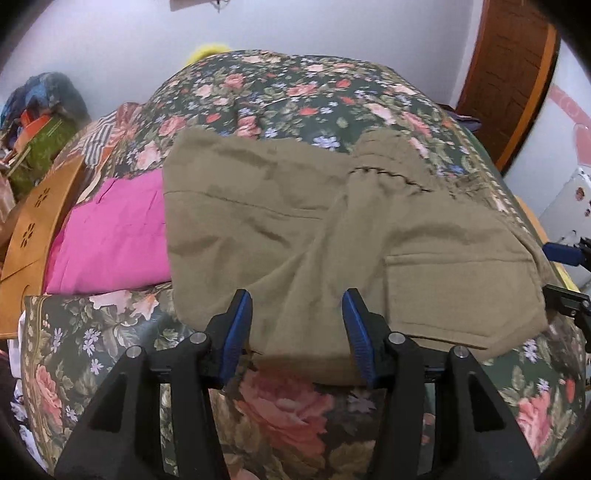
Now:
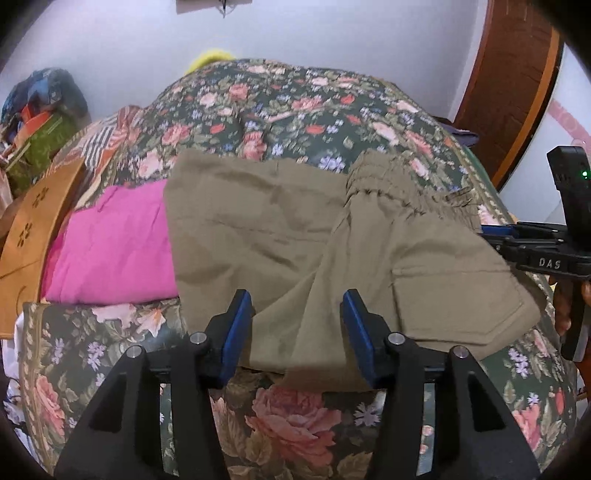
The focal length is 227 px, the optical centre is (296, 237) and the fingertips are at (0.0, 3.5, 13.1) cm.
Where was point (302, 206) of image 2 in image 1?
[298, 182]
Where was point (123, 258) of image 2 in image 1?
[120, 246]
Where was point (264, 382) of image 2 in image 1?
[252, 364]
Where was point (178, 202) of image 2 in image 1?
[176, 177]
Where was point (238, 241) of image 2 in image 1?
[232, 215]
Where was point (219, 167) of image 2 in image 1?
[217, 144]
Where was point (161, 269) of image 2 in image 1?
[156, 254]
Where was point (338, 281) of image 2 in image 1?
[332, 260]
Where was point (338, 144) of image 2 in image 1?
[332, 124]
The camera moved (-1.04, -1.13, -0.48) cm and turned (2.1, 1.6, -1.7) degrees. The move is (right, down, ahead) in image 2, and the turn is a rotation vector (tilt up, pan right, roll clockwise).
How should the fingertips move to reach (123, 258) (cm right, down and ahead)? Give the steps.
Same point in image 1: (120, 246)
Lens distortion: too large to triangulate
Depth: about 17.1 cm
Right of the camera: about -16.6 cm
Down from the camera: about 2.0 cm
Offset = (right, down, depth) - fingertips = (-16.6, 2.0, 17.1) - (0.0, 3.5, 13.1) = (-16.6, -1.5, 4.0) cm
Between the fingers? no
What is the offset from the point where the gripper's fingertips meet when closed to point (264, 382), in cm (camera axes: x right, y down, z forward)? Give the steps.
Same point in image 1: (252, 364)
Lens distortion: large, but it mostly cancels out here
With the camera's turn undone = (252, 364) rotated by (-2.1, -1.6, 1.7) degrees = (240, 374)
Shift in x = 240 - 264 = -24 px
Pixels from centre = 240 - 296 = -56 px
Depth = (focal length * move right - pixels from centre * move ahead) / shift = (227 * (-1.04) - (-56) * (-0.48)) / (-24) = (-236.08 - 26.88) / (-24) = -262.96 / (-24) = 11.0 cm
Right of the camera: about -1.9 cm
Down from the camera: about 8.3 cm
Offset = (right, down, depth) - fingertips = (-1.9, 8.3, 11.0) - (0.0, 3.5, 13.1) = (-1.9, 4.8, -2.1) cm
Between the fingers? no
